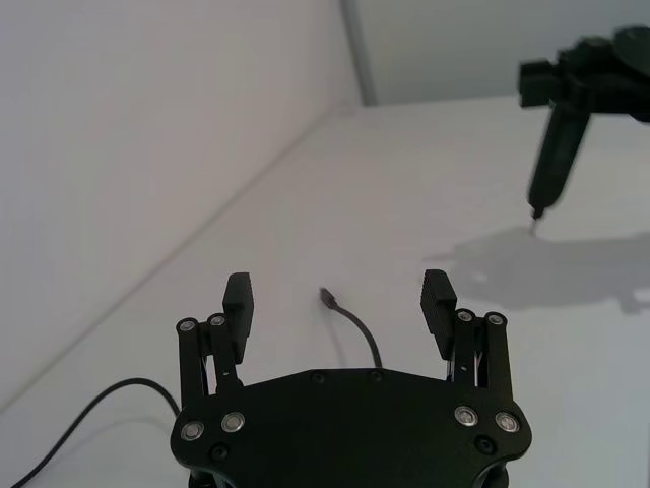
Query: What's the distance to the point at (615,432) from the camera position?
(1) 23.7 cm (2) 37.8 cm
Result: 1
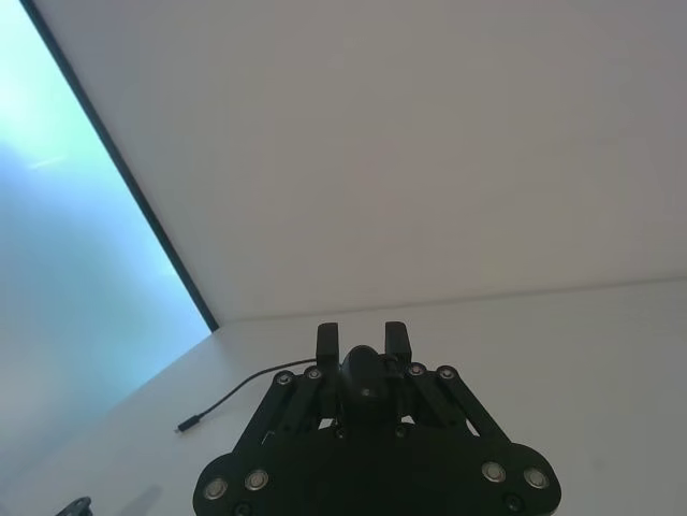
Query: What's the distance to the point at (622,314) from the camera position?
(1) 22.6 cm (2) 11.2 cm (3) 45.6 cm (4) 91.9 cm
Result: 3
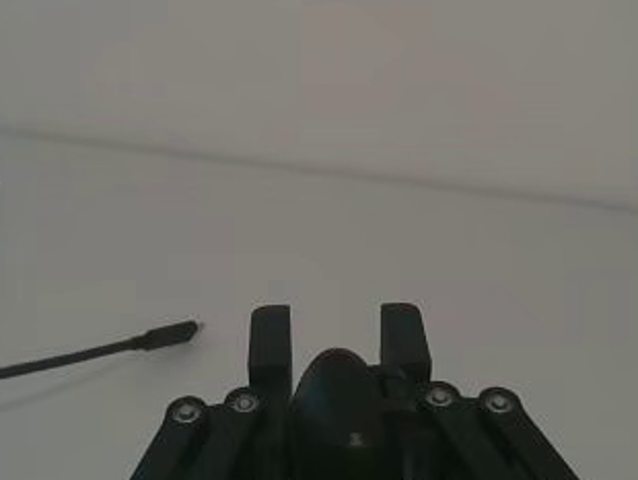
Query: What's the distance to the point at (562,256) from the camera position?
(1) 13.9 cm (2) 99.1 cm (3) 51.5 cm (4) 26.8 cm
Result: 3
